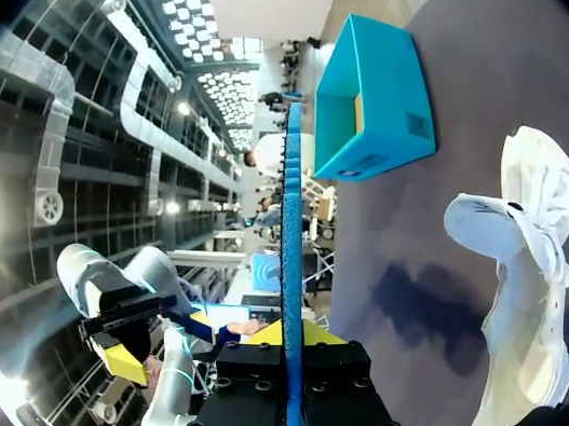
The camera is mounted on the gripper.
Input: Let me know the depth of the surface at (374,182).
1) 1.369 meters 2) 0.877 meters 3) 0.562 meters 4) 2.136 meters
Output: 3
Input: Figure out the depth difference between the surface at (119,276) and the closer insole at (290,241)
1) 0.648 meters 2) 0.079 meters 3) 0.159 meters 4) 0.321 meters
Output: 3
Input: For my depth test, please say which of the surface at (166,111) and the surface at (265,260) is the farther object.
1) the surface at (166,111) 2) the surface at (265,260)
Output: 1
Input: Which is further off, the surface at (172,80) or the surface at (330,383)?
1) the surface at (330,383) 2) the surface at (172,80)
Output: 2
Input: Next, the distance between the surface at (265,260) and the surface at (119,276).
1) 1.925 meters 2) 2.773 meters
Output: 2
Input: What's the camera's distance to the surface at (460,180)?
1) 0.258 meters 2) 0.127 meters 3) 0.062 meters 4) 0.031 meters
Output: 1
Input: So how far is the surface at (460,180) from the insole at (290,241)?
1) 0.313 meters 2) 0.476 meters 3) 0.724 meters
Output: 1
